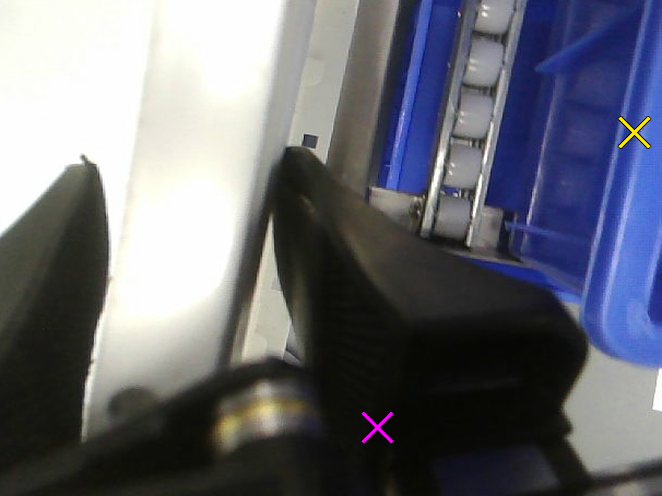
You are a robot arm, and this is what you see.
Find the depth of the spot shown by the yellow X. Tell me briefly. Depth: 7 inches.
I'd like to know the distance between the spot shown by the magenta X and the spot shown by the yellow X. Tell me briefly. approx 6 inches
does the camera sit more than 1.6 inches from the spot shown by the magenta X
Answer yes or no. yes
